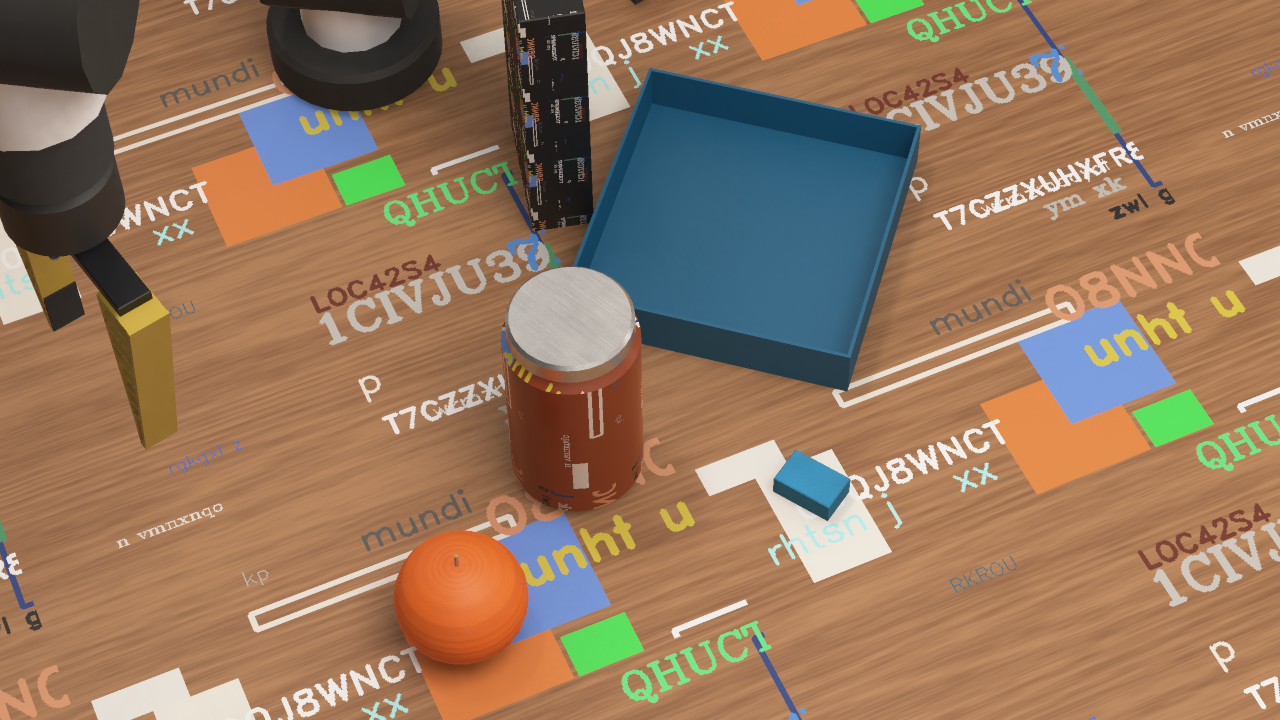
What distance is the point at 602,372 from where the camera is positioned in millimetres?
1514

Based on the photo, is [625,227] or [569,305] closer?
[569,305]

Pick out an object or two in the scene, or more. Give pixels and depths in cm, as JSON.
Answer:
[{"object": "jar", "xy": [573, 388], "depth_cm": 151.7}, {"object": "box", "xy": [550, 108], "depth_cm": 165.1}]

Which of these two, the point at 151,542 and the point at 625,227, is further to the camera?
the point at 625,227

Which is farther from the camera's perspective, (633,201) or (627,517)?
(633,201)

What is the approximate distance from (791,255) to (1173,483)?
280 millimetres

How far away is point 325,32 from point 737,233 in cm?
30.0

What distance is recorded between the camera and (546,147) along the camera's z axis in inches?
66.15

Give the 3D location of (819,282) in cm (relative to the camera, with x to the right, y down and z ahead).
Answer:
(11.3, -4.9, 171.6)

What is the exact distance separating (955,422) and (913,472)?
0.045 meters

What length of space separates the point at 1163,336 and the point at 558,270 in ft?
1.313

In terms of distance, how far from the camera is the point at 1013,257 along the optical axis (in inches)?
68.09

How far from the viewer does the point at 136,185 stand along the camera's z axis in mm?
1772

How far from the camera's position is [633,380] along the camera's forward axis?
5.065 ft

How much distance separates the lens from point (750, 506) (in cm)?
162.4

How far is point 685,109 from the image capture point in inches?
70.80

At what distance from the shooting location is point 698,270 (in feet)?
5.651

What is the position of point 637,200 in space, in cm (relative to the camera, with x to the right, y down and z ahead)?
(-0.2, -10.2, 175.6)
